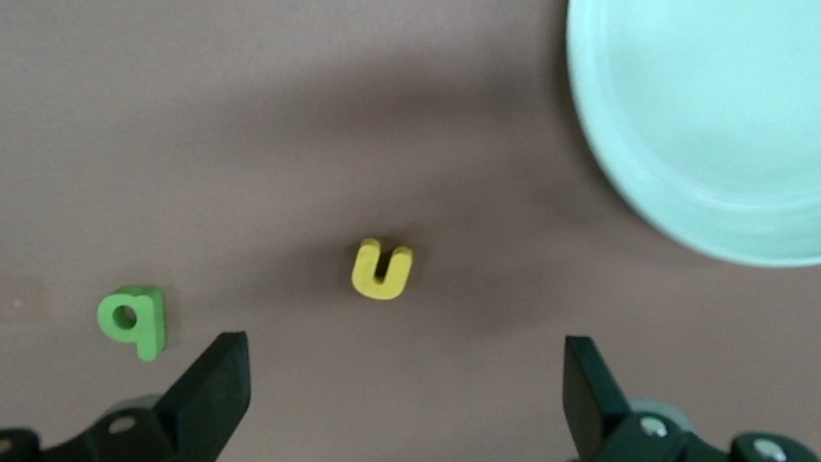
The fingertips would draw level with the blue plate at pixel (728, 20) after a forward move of 6.6 centimetres.
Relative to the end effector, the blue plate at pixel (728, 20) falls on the right.
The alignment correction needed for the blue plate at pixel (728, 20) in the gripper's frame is 12.7 centimetres to the right and 10.8 centimetres up.
